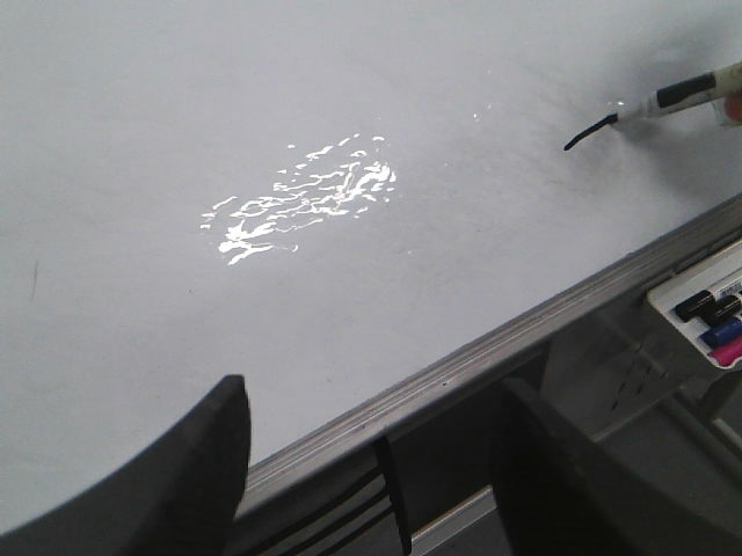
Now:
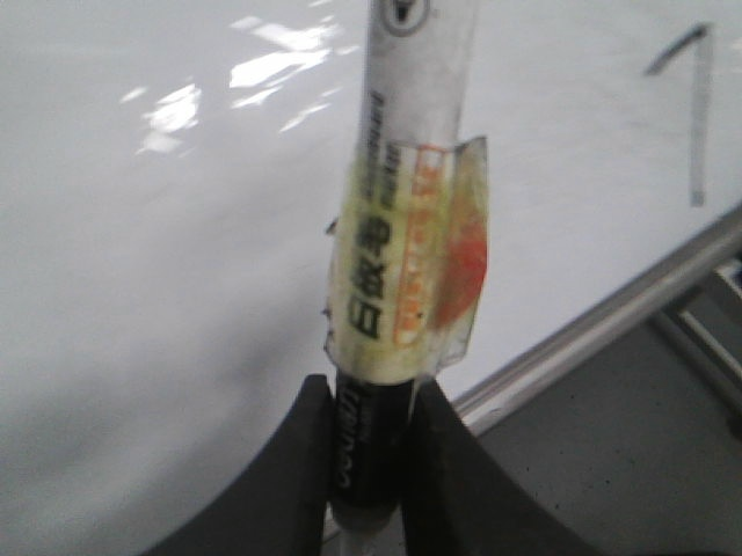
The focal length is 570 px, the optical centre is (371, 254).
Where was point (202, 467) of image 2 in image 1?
hidden
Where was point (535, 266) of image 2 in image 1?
[485, 275]
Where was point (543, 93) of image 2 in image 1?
[484, 156]
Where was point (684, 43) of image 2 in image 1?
[588, 130]
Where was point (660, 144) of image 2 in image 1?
[576, 197]
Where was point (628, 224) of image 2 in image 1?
[557, 252]
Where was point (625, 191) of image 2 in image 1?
[552, 228]
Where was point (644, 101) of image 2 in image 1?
[560, 166]
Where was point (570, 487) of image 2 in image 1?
out of view
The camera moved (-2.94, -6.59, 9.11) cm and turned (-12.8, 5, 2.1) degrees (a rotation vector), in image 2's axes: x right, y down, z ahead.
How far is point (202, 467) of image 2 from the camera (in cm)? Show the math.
Match in image 1: hidden, so can't triangulate
Depth by eye ≈ 18.6 cm
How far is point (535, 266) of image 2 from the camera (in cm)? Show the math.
Match in image 1: (485, 275)
Lens distortion: small
With the camera's turn undone = (485, 275) rotated by (12.8, -5, -2.1) degrees = (434, 144)
Parallax in y = 144 − 266 = -122 px
Pixels from centre = 144 − 254 = -110 px
Depth = (focal length × move down − pixels from centre × move ahead) / parallax = (570 × (-6.59) − (-110) × 9.11) / (-122) = (-3756.3 − (-1002.1)) / (-122) = -2754.2 / (-122) = 22.6 cm
